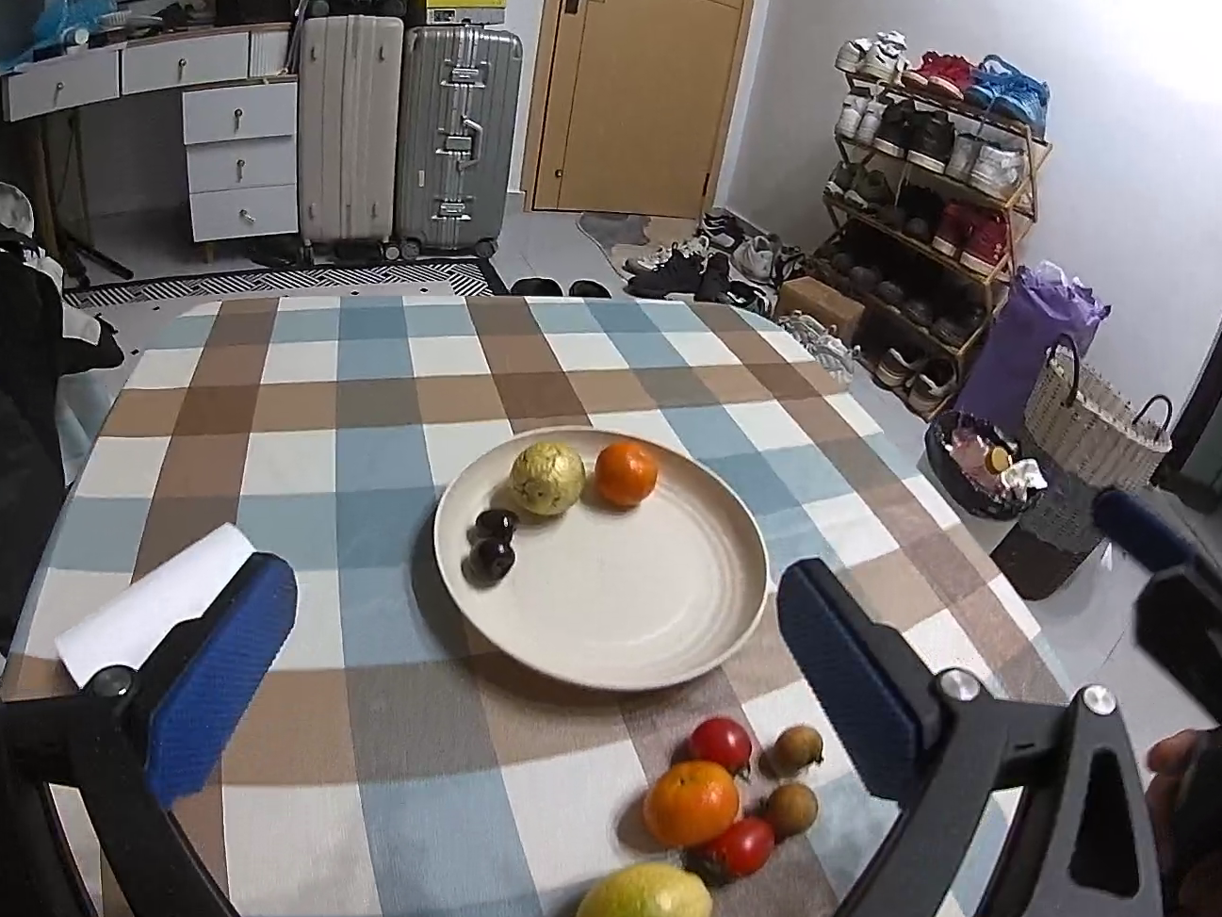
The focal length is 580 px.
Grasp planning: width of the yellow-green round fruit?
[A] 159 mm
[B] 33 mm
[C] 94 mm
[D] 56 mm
[D] 56 mm
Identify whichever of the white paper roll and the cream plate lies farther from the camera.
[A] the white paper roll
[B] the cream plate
[B] the cream plate
